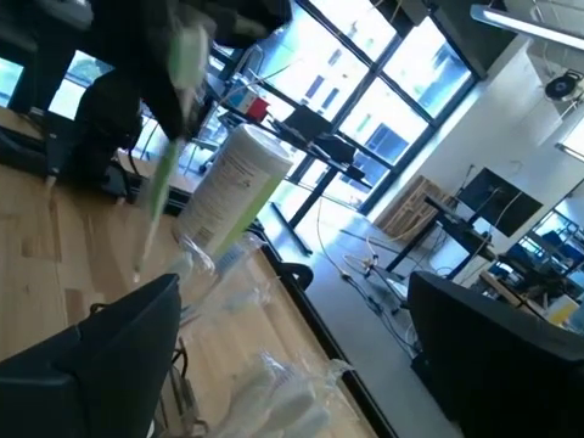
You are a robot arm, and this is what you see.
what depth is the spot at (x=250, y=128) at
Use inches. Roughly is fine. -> 25 in
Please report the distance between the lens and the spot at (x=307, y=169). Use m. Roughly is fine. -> 3.98 m
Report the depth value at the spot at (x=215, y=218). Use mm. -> 612 mm
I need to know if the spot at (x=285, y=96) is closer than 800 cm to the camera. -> Yes
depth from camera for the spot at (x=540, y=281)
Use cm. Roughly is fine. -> 313 cm
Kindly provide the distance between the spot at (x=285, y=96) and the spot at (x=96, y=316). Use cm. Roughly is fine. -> 407 cm
